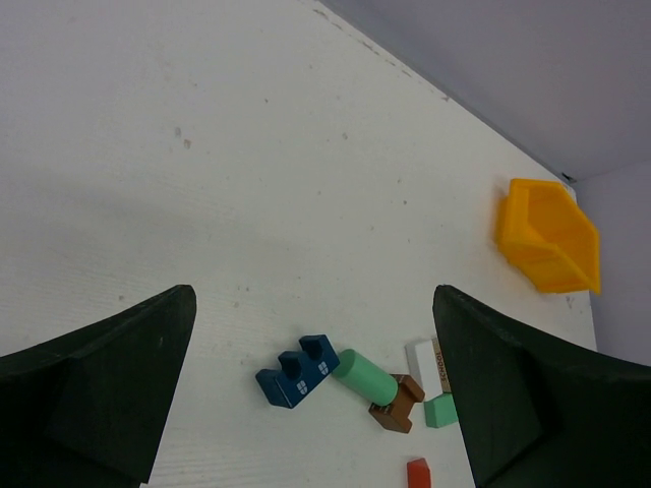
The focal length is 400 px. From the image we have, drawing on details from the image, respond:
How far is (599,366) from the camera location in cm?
7.1

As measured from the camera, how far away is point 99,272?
26.0 centimetres

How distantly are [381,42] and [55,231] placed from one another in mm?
457

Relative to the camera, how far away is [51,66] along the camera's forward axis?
0.268 meters

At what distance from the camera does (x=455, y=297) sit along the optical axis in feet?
0.420

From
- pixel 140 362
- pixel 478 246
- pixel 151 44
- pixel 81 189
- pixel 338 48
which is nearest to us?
pixel 140 362

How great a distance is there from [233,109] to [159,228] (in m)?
0.132

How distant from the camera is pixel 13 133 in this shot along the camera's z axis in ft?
0.810

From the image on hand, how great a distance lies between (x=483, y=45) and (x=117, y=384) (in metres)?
0.623

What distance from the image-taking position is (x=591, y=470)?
0.064 metres

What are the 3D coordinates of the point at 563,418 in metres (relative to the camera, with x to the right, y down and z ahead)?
(0.040, 0.029, 0.067)

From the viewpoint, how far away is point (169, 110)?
1.035ft

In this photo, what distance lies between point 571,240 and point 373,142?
41.4 centimetres

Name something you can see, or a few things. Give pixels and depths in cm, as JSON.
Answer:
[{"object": "blue block", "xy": [297, 371], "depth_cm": 30.8}]

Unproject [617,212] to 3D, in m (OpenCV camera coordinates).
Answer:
(0.586, -0.070, 0.803)

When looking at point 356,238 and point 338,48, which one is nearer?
point 356,238

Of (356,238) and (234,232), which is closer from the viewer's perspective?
(234,232)

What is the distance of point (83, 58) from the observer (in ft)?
0.928
